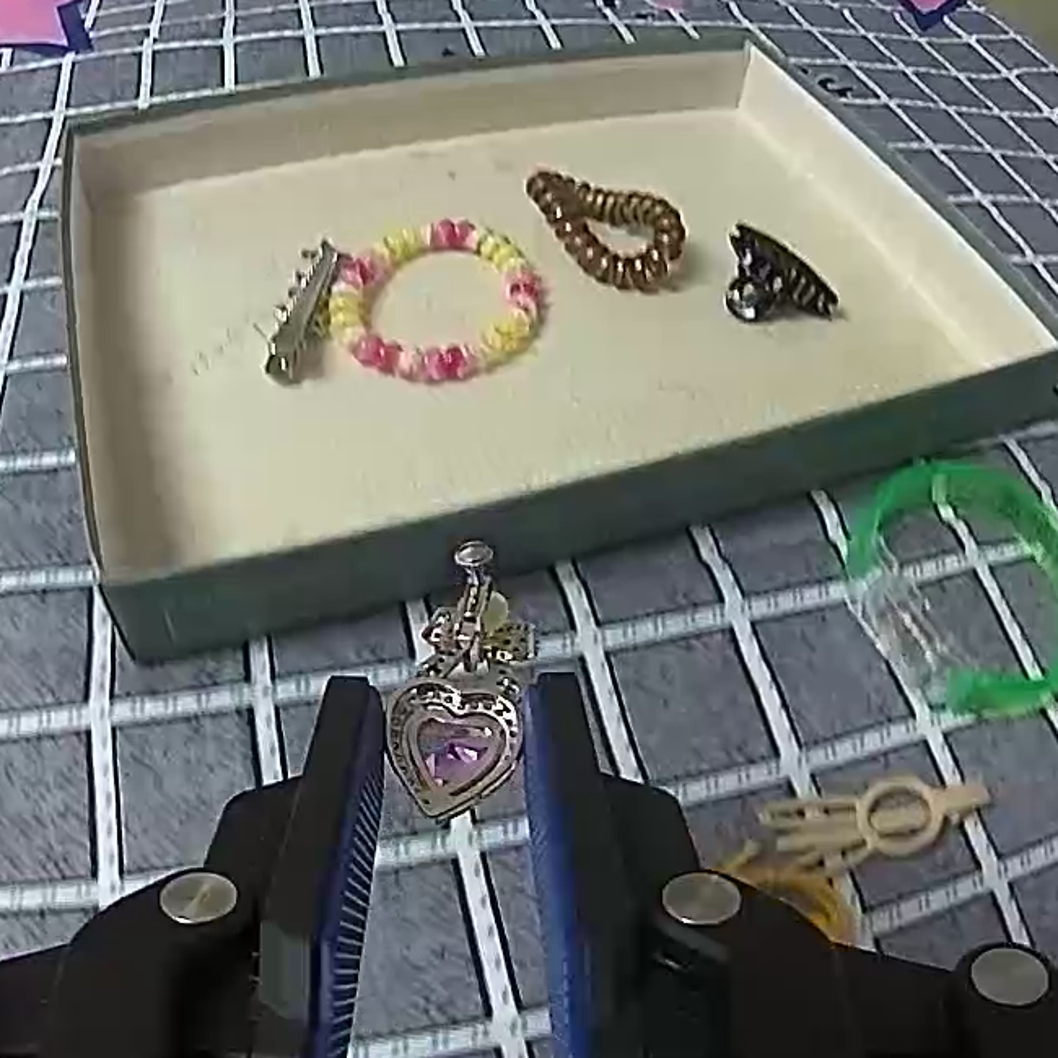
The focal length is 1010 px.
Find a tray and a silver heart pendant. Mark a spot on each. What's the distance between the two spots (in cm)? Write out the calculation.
Tray: pixel (241, 505), depth ≈ 25.9 cm
Silver heart pendant: pixel (448, 733), depth ≈ 12.7 cm
Gap across the image ≈ 5.9 cm
Depth gap = 25.9 - 12.7 = 13.2 cm
Distance = √(gap across the image² + depth gap²) = √(5.9² + 13.2²) = 14.5 cm
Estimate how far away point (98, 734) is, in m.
0.214
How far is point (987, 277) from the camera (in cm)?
30.4
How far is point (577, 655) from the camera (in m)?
0.234
